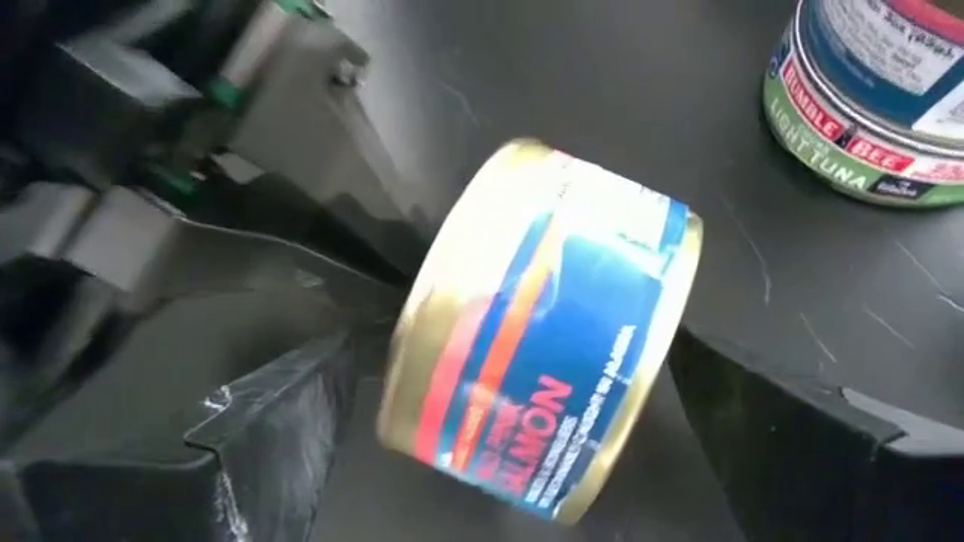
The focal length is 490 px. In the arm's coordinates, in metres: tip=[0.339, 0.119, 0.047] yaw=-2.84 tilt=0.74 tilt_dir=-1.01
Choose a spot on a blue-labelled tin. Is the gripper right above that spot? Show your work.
Blue-labelled tin: pixel (544, 310)
Where the gripper would land: (527, 349)
Error right in the image ≈ 0.006 m
Error up in the image ≈ 0.003 m
Image right, in the arm's axes = (cos(yaw), sin(yaw)) = (cos(-2.84), sin(-2.84)) = (-0.955, -0.297)
Image up, in the arm's axes = (-sin(yaw), cos(yaw)) = (0.297, -0.955)
Move = error right × image right + error up × image up = 0.006 × (-0.955, -0.297) + 0.003 × (0.297, -0.955) = (-0.005, -0.005) m
Target = tip + move = (0.339, 0.119) + (-0.005, -0.005) = (0.334, 0.114) m
Distance to move = √((-0.005)² + (-0.005)²) = 0.007 m
Lined up (within 0.02 m)? 0.007 < 0.02, so yes
